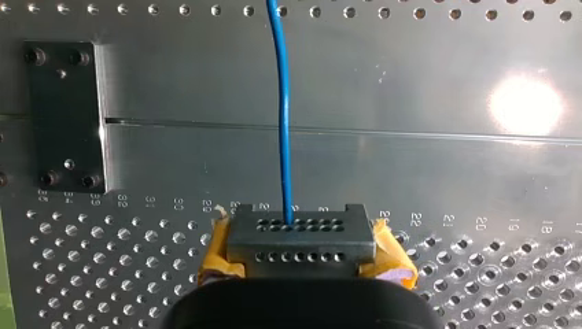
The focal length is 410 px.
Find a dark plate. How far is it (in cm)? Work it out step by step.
Position in the image: (65, 115)
Endpoints: (59, 41), (73, 191)
Size in the image = sqrt((73 - 59)^2 + (191 - 41)^2) = 151 px
True size ≈ 9.9 cm
Distance from the camera = focal length * true size / size in the image = 410 * 9.9 / 151 = 26.9 cm
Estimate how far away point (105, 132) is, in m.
0.277
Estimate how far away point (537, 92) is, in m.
0.242
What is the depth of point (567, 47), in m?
0.235
